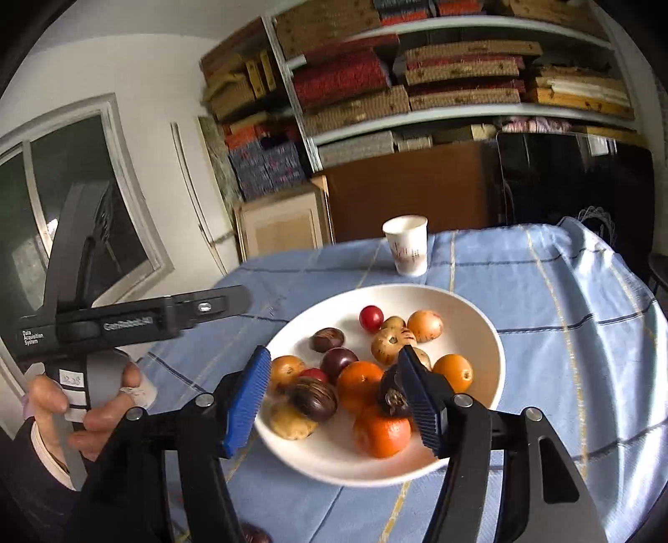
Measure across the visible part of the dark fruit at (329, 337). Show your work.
Real size ≈ 4.2 cm
Edge pixels: (310, 345), (343, 333)
Apparent size = √((343 − 310)² + (345 − 333)²) = 35 px
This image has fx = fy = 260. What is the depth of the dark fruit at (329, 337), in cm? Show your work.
Distance = focal length × real size / apparent size = 260 × 4.2 / 35 = 31.2 cm
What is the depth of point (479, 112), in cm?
80.7
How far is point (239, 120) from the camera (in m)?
1.355
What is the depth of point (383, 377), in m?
0.170
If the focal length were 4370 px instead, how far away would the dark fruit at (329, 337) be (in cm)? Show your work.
Distance = focal length × real size / apparent size = 4370 × 4.2 / 35 = 524.4 cm
